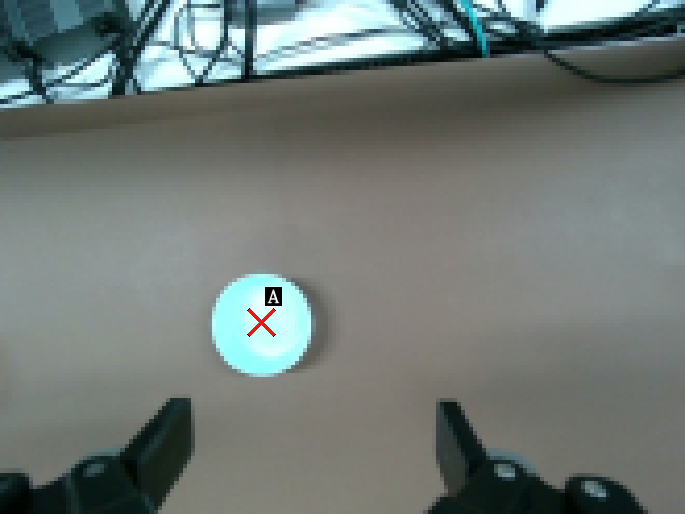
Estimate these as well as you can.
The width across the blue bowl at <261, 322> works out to 122 mm.
